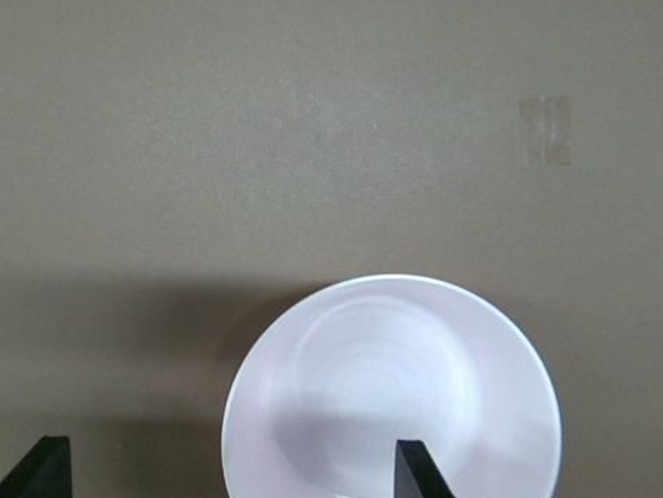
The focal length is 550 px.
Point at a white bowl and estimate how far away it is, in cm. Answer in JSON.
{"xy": [383, 359], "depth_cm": 23.4}
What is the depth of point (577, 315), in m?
0.235
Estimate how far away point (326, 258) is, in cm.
23.3
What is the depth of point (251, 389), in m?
0.221
